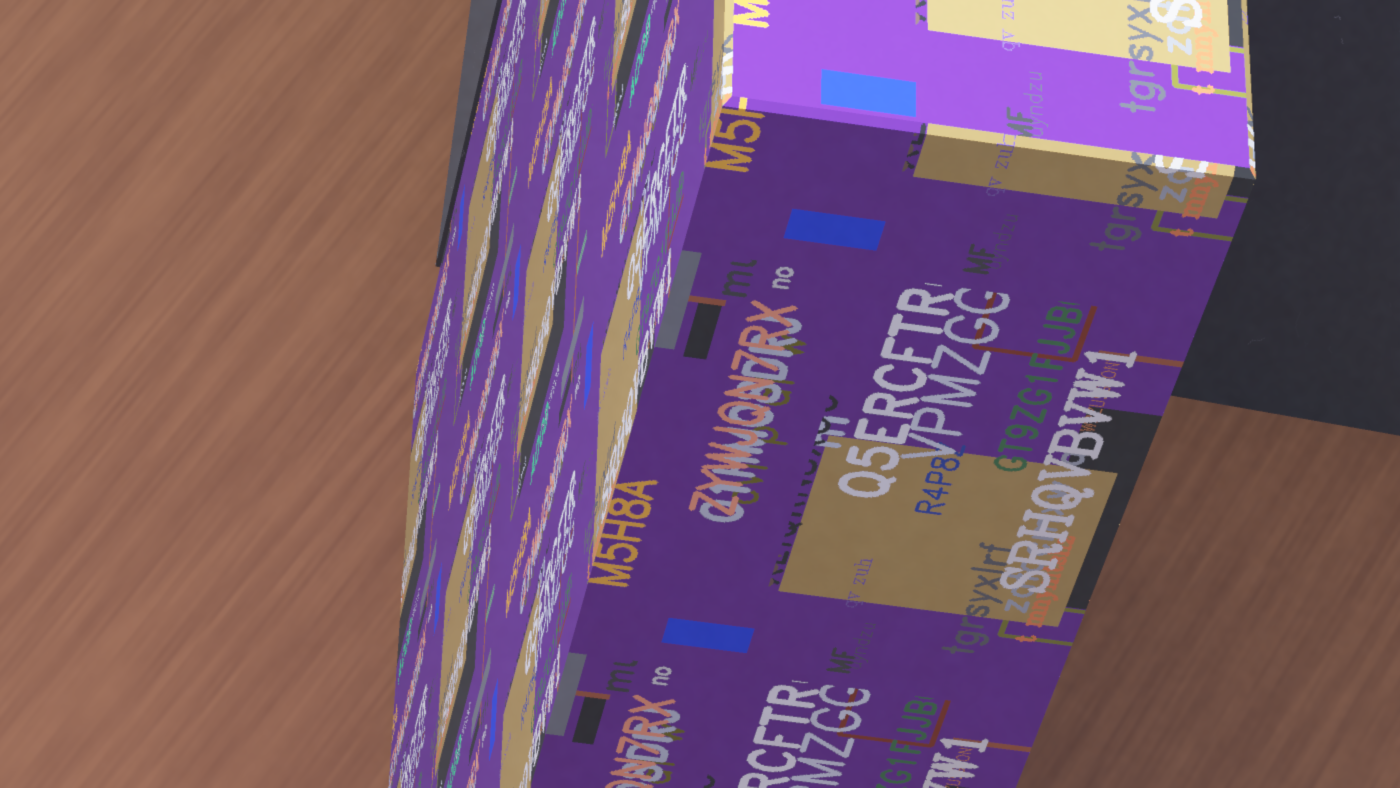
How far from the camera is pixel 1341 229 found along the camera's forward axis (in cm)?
92.7

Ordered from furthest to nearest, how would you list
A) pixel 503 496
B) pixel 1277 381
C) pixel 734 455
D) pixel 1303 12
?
pixel 1277 381, pixel 1303 12, pixel 503 496, pixel 734 455

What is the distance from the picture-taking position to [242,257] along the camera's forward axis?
944 millimetres

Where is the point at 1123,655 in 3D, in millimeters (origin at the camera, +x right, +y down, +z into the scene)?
(67, 41, 926)

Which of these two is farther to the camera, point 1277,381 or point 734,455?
point 1277,381

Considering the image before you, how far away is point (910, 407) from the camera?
2.074 ft

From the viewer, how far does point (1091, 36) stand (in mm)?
609

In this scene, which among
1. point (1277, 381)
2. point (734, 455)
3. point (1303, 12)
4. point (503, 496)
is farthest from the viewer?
point (1277, 381)

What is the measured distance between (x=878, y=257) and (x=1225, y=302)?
13.25 inches

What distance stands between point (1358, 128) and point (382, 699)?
175mm

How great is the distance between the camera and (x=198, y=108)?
3.156ft

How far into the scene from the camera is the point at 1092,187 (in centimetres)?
60.3

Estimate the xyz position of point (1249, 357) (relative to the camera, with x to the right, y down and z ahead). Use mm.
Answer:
(90, -6, 953)

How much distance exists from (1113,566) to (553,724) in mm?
271

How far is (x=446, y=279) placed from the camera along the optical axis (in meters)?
0.900

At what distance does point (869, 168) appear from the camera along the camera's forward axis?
0.602 meters

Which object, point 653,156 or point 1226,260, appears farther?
point 1226,260

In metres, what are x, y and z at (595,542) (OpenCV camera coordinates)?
(-0.012, 0.017, 0.656)

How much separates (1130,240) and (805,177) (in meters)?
0.035

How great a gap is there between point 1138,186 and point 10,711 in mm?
323

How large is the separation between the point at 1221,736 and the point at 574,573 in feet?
0.878

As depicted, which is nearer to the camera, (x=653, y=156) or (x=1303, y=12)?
(x=653, y=156)

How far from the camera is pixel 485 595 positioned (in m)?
0.774
